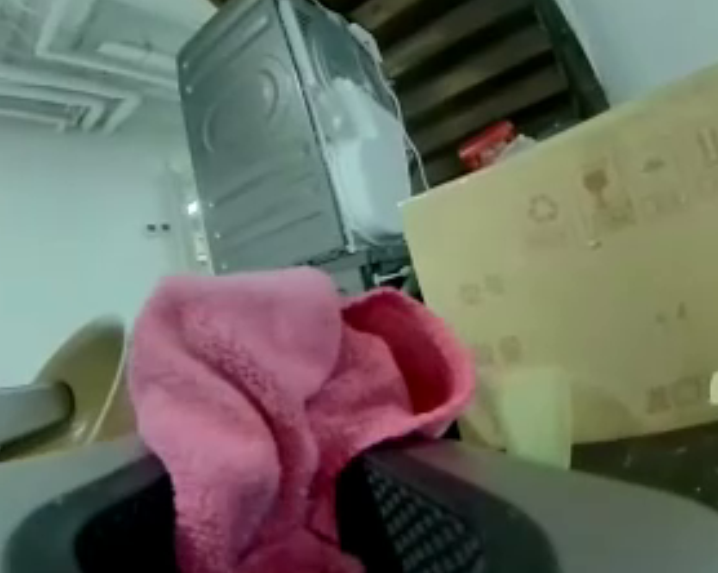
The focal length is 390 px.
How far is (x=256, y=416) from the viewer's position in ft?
0.283

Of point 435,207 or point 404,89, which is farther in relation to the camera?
point 404,89

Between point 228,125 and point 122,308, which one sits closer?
point 228,125

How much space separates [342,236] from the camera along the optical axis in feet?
2.778

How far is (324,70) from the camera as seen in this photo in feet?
2.988

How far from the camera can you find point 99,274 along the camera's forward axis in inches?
80.02

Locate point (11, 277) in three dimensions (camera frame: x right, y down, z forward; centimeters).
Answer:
(-186.2, 1.1, 161.2)

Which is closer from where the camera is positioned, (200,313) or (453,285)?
(200,313)

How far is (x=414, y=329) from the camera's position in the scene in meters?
0.111

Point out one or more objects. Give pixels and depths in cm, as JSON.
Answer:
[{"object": "cloth", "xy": [267, 465], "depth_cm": 8.2}, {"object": "bowl", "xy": [81, 378], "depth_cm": 19.9}]

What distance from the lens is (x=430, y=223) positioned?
1.558 feet

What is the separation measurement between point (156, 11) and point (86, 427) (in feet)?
6.823

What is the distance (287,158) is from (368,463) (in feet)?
2.909

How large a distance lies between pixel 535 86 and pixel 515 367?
1958mm

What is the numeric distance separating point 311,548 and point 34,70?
2.492 metres

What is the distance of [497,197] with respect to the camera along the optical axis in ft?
1.401

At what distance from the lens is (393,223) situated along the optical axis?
3.000ft

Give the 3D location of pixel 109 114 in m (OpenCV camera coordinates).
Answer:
(-1.583, -1.089, 2.015)
